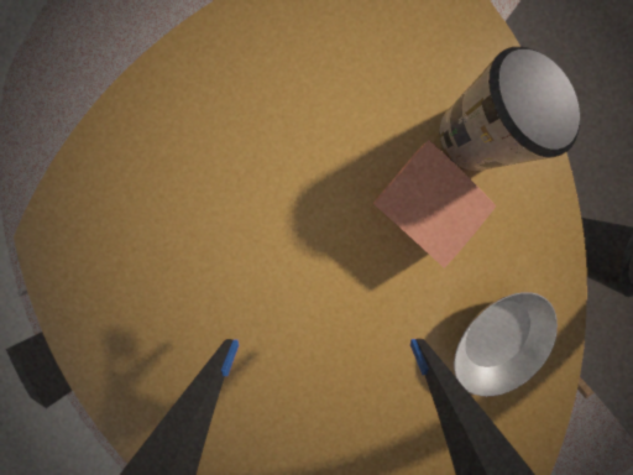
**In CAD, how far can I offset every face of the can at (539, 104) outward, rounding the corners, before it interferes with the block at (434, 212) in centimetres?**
1.5

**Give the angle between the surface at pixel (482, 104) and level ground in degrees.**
90

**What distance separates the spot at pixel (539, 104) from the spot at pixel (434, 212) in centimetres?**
10.6

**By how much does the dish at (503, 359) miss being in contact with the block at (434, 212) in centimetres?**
6.8

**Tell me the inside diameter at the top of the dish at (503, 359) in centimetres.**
12.1

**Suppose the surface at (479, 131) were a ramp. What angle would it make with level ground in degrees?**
90

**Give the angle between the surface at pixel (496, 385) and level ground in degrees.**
59

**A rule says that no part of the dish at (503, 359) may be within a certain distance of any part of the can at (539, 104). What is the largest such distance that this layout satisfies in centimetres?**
11.4

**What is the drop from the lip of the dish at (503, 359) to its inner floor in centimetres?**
2.9

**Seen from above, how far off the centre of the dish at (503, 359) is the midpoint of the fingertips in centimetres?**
18.5

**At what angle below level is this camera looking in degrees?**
75

